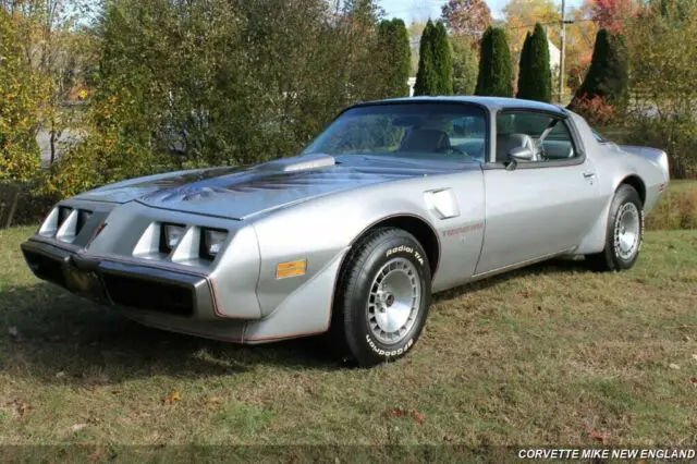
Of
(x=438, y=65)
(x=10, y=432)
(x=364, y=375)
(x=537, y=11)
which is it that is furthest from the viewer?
(x=537, y=11)

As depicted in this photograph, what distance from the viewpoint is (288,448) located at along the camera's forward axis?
9.58 ft

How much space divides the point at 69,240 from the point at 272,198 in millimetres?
1242

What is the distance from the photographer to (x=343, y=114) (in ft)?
17.7

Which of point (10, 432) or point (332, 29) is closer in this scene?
point (10, 432)

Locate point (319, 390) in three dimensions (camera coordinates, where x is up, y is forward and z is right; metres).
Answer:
(-0.78, 3.48, -0.14)

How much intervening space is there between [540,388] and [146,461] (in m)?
1.89

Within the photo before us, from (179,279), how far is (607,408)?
6.71 ft

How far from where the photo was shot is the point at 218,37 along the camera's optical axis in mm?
8859

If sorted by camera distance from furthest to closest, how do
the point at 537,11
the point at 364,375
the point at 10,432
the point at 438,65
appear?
the point at 537,11
the point at 438,65
the point at 364,375
the point at 10,432

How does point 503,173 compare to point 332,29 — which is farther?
point 332,29

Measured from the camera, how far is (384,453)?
113 inches

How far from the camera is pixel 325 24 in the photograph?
1005 centimetres

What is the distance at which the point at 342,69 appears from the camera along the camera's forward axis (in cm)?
1024

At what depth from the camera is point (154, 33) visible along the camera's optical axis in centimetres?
858

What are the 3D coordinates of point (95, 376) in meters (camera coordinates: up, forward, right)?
(-0.75, 3.65, -1.31)

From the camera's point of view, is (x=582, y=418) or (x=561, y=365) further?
(x=561, y=365)

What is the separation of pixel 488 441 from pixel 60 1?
25.6 ft

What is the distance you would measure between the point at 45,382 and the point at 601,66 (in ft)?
78.5

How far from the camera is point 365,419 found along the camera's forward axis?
3.16 metres

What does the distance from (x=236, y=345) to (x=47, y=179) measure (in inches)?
199

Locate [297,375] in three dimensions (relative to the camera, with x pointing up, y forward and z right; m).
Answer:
(-0.75, 3.68, -0.27)

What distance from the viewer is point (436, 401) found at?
335 cm
